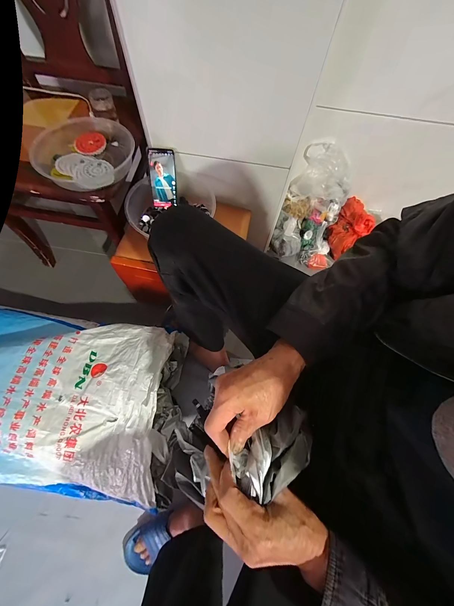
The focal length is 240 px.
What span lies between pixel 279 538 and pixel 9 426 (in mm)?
579

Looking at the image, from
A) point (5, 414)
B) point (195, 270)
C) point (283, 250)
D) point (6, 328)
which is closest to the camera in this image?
point (195, 270)

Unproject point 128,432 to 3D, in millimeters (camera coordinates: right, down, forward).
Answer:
(-215, 284, 522)

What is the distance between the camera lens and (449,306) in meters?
0.22

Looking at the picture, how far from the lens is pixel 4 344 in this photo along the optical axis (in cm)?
56.9

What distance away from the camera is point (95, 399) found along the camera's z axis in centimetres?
54.6

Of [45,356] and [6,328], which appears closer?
[45,356]

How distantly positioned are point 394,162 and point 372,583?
1.16 m

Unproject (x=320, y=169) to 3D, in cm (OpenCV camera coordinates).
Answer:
(35.9, -51.4, 91.8)

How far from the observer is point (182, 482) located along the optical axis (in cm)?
40.5

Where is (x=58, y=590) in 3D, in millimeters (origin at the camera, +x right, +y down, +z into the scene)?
(-412, 701, 581)

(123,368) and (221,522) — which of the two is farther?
(123,368)

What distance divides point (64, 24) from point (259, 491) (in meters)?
1.03

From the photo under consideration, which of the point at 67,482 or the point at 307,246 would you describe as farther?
the point at 307,246

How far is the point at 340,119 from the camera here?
0.77m

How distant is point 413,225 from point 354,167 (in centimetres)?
85.1

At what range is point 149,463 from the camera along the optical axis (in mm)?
531

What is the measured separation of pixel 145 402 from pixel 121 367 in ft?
0.34

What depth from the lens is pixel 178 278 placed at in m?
0.41

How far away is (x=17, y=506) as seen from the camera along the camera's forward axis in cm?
65.9

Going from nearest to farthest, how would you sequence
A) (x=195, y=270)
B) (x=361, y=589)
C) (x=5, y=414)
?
(x=361, y=589) → (x=195, y=270) → (x=5, y=414)

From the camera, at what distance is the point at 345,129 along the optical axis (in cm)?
80.2

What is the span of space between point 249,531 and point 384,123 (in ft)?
3.56
